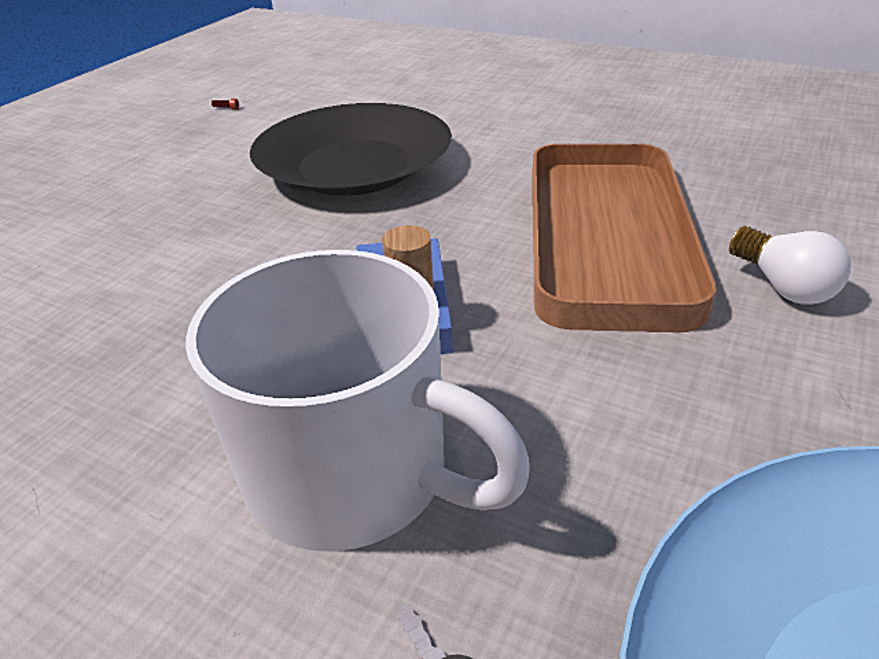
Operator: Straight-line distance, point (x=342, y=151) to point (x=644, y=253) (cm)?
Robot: 24
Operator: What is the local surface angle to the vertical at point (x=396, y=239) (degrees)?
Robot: 90
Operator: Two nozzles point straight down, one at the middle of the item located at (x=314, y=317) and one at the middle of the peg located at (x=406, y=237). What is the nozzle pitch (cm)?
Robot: 10
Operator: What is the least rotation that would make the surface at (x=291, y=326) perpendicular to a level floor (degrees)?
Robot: 1
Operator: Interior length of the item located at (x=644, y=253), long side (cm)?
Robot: 18
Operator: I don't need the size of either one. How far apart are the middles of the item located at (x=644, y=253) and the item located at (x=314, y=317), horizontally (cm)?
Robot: 22
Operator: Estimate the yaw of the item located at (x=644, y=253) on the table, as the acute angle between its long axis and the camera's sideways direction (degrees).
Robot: 84
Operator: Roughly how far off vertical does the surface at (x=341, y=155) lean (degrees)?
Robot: 90
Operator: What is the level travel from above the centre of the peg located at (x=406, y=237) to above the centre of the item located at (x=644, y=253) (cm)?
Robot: 14
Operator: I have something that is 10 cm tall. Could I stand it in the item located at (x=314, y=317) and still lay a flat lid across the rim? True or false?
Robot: False
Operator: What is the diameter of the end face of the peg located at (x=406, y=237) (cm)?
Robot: 2
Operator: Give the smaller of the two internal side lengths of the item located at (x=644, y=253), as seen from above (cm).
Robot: 8
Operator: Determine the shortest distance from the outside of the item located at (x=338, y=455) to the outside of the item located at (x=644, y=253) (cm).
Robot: 9
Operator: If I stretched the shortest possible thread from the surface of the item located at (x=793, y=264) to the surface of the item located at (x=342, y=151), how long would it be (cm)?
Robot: 19
